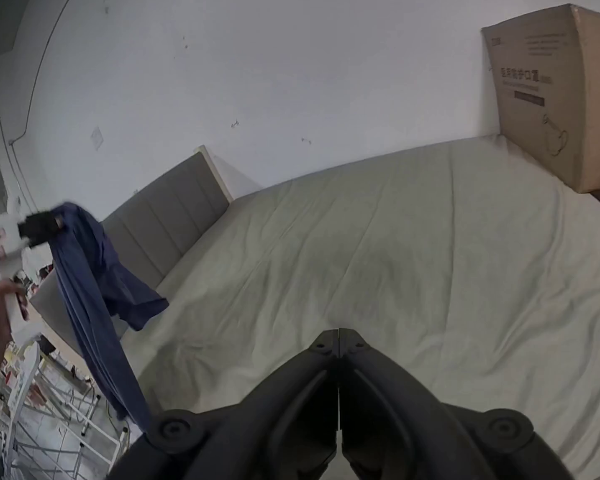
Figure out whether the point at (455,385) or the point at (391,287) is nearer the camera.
The point at (455,385) is in front.

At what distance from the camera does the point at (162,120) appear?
I'd say 1.242 m.

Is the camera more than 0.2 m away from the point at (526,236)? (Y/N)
Y

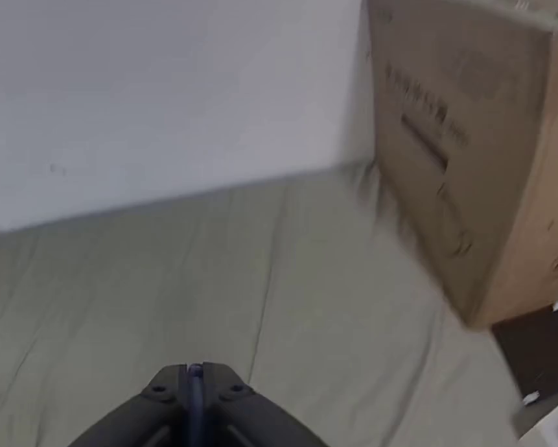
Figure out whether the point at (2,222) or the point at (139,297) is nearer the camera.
The point at (139,297) is in front.

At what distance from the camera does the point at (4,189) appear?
I'd say 0.951 m.

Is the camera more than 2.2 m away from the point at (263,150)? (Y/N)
N

